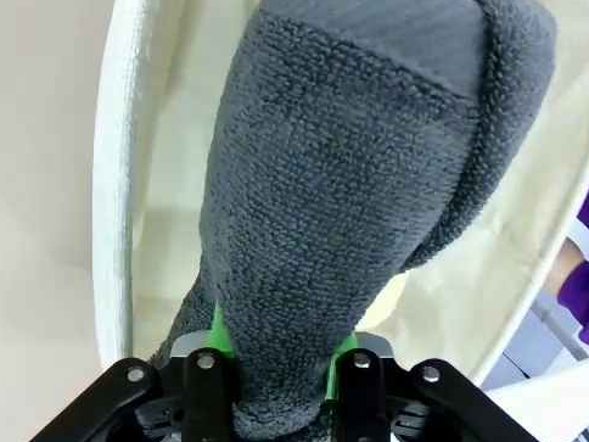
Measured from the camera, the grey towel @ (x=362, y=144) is 9 centimeters away.
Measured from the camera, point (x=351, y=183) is 9 centimeters away.
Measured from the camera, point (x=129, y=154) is 12 centimeters away.
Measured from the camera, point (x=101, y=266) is 13 centimeters away.
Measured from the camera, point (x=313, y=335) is 11 centimeters away.
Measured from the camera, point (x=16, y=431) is 33 centimeters away.
